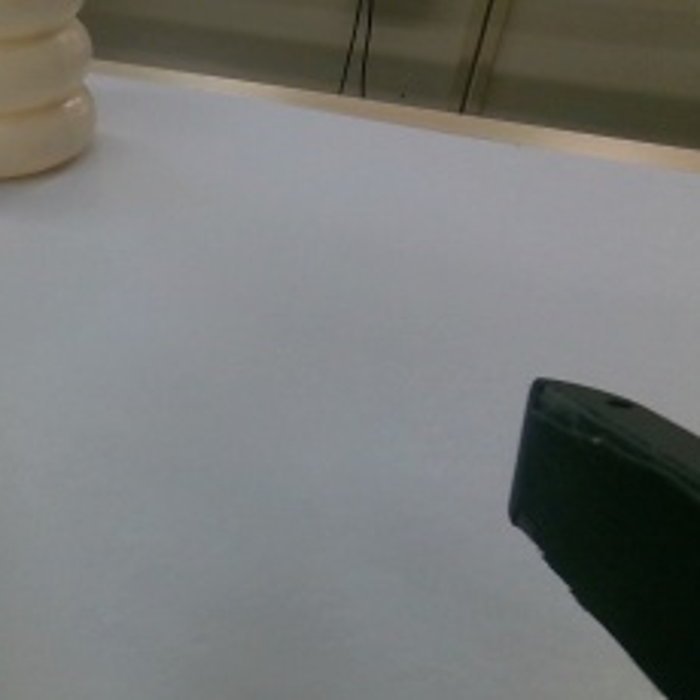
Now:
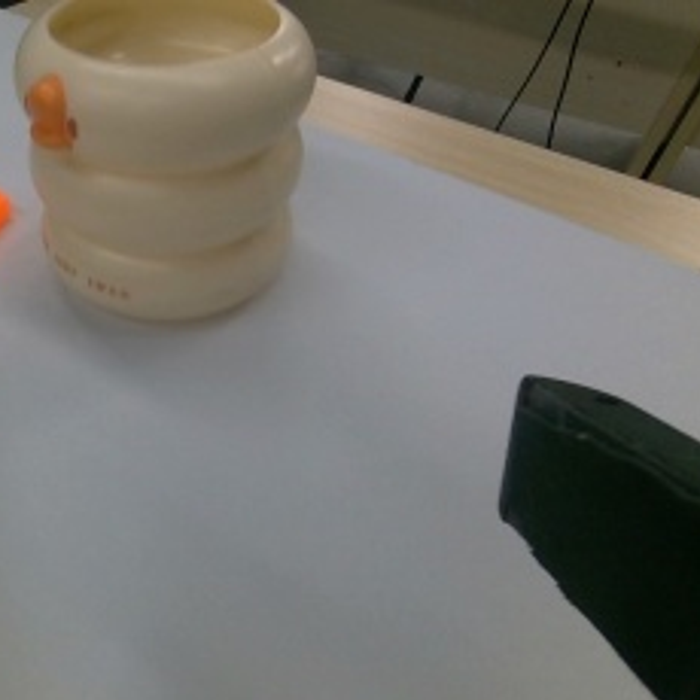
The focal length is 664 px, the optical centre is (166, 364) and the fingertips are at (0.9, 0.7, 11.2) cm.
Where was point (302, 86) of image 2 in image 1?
out of view
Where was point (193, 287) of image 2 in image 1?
[19, 141]
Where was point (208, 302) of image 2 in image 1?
[35, 158]
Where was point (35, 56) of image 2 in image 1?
out of view
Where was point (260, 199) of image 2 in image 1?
[60, 67]
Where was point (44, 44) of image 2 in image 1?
out of view
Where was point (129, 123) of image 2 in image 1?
out of view
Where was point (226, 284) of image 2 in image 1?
[45, 138]
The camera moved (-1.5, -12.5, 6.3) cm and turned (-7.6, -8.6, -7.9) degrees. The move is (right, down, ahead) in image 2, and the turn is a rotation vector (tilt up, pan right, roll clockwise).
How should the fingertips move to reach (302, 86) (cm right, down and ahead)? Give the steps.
In image 1: out of view, so can't triangulate
Depth ≈ 21.1 cm
Right of the camera = (x - centre x) · depth / focal length = (302 - 166) · 21.1 / 664 = 4.3 cm
Down from the camera = (y - centre y) · depth / focal length = (86 - 364) · 21.1 / 664 = -8.8 cm
Offset = (right, down, depth) - fingertips = (4.3, -8.8, 21.1) - (0.9, 0.7, 11.2) = (3.4, -9.5, 9.9) cm
Is that point where the fingertips would close? no
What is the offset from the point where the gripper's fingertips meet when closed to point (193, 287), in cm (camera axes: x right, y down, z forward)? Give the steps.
In image 1: (19, 141)
Lens distortion: small
Without the rotation = (19, 141) rotated by (7.6, 8.6, 7.9) degrees = (155, 31)
Parallax in y = 31 - 287 = -256 px
Pixels from centre = 31 - 364 = -333 px
Depth = (focal length · move down - pixels from centre · move ahead) / parallax = (664 · (-12.5) - (-333) · 6.3) / (-256) = (-8300 - (-2097.9)) / (-256) = -6202.1 / (-256) = 24.2 cm
Right of the camera = (x - centre x) · depth / focal length = (193 - 166) · 24.2 / 664 = 1.0 cm
Down from the camera = (y - centre y) · depth / focal length = (287 - 364) · 24.2 / 664 = -2.8 cm
Offset = (right, down, depth) - fingertips = (1.0, -2.8, 24.2) - (0.9, 0.7, 11.2) = (0.1, -3.5, 13.0) cm
Is that point where the fingertips would close? no
